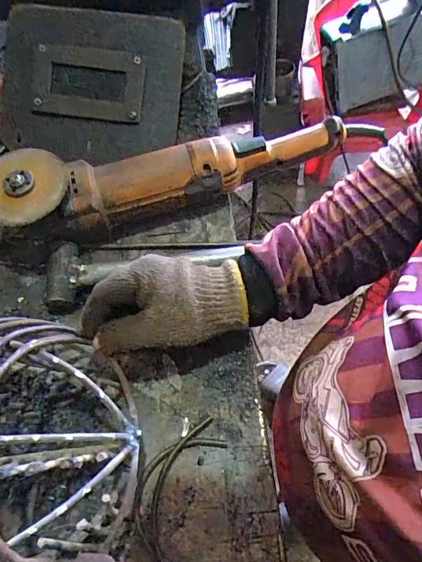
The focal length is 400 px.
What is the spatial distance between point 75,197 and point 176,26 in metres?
0.25

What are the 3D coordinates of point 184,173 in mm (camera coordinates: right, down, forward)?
(-28, -111, 416)

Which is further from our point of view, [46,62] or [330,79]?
[330,79]

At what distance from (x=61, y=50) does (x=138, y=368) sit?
39.0 centimetres

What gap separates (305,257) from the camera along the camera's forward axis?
33.0 centimetres

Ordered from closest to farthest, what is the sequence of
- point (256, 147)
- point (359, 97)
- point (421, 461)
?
point (421, 461) < point (256, 147) < point (359, 97)

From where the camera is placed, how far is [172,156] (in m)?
0.42

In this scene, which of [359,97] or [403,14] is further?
[359,97]

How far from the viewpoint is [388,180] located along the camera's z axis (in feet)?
1.05

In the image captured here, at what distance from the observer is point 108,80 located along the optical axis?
483 millimetres

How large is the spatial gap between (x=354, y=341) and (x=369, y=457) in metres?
0.08

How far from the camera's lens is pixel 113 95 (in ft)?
1.59

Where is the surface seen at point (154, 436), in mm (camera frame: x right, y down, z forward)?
(-52, 142, 362)

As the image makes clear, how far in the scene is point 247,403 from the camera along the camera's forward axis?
1.196 feet

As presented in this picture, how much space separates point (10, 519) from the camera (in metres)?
0.34

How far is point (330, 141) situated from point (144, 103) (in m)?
0.22

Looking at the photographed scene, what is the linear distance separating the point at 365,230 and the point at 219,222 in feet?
0.58

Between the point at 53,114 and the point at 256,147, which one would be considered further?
the point at 53,114

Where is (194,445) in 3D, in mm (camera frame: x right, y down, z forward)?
(-15, 145, 352)

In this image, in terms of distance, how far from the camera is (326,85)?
1352 millimetres

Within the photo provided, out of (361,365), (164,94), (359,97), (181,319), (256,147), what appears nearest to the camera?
(361,365)

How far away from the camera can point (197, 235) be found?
453 millimetres

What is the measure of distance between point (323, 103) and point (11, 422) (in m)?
1.42
